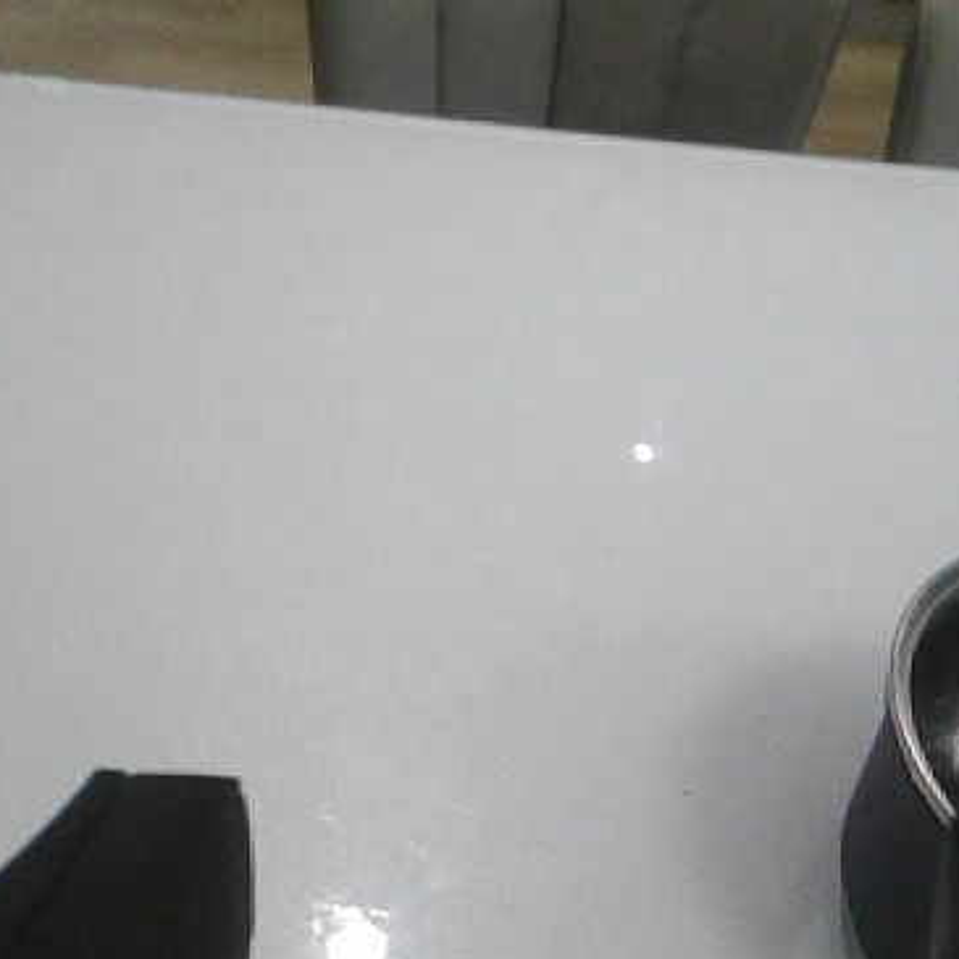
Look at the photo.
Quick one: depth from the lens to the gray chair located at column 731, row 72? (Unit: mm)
About 1172 mm.

